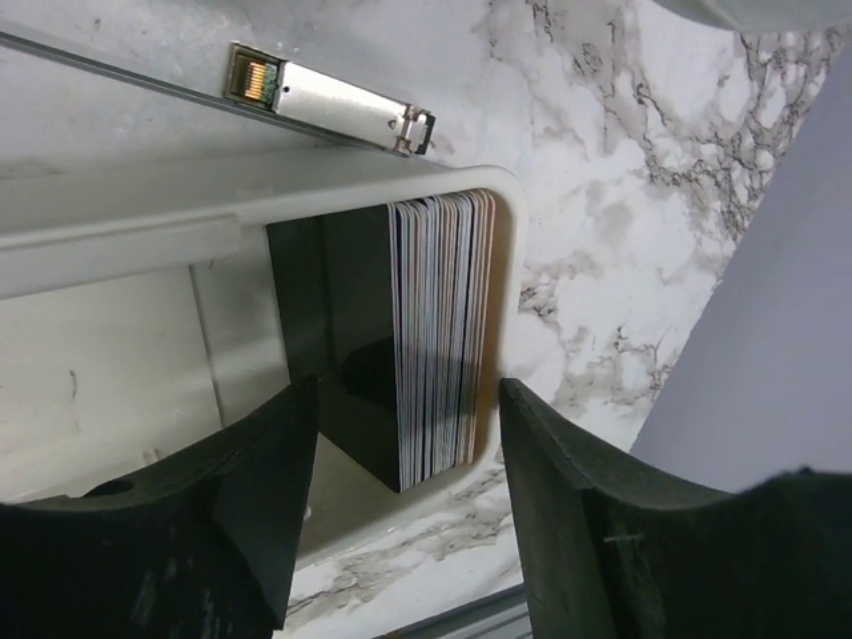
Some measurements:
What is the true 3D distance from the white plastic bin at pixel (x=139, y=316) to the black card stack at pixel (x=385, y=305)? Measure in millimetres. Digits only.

74

